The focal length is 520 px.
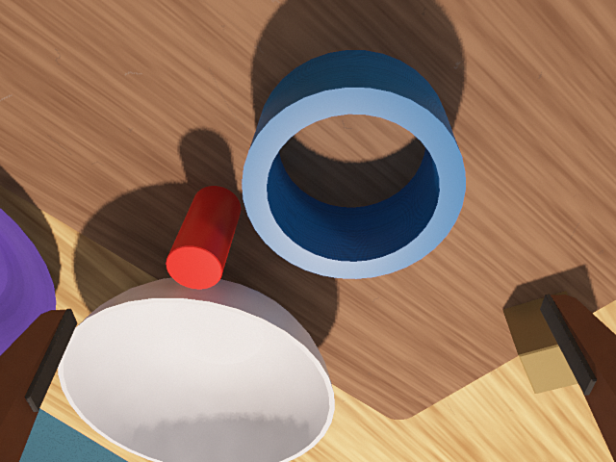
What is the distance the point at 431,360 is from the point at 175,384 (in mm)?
182

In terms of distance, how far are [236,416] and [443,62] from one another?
27.3 cm

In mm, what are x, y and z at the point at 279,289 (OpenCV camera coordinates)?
(-18, 37, 330)

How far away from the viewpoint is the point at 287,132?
8.40 inches

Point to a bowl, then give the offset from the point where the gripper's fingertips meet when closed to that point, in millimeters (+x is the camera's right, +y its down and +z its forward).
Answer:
(198, 375), offset (-79, 89, 267)

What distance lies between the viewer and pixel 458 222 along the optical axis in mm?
292

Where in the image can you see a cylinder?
(204,239)

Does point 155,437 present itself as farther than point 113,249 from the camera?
Yes

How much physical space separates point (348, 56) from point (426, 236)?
0.089m

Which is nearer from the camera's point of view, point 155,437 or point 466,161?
point 466,161

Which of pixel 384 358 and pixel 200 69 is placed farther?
pixel 384 358

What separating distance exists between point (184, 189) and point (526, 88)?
184 millimetres

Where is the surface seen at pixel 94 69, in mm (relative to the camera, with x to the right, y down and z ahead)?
(-104, -79, 253)

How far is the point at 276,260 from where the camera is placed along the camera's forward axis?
0.316m

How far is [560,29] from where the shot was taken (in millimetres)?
229

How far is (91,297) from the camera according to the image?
1.136ft

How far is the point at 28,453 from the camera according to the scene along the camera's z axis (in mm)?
1875

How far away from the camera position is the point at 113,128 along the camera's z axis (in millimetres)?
271

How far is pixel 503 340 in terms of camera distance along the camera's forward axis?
0.344 m

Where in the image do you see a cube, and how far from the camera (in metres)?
(538, 347), 0.294 metres
